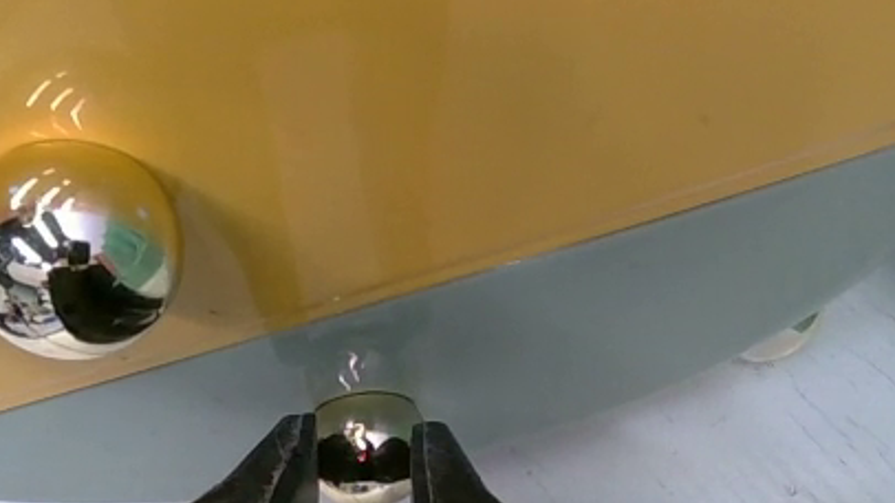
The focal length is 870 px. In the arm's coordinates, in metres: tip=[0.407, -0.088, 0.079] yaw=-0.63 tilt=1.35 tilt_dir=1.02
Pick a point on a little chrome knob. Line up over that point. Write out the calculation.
Little chrome knob: at (362, 429)
Going straight down, the gripper lands at: (366, 441)
Offset right in the image ~ 0.001 m
Offset up in the image ~ 0.000 m
Image right, in the arm's axes = (cos(yaw), sin(yaw)) = (cos(-0.63), sin(-0.63)) = (0.808, -0.589)
Image up, in the arm's axes = (-sin(yaw), cos(yaw)) = (0.589, 0.808)
Move = offset right * image right + offset up * image up = 0.001 * (0.808, -0.589) + 0.000 * (0.589, 0.808) = (0.001, -0.001) m
New position = tip + move = (0.407, -0.088) + (0.001, -0.001) = (0.408, -0.089) m
Distance to move = sqrt(0.001**2 + (-0.001)**2) = 0.001 m
Lined up already (within 0.02 m)? 0.001 < 0.02, so yes
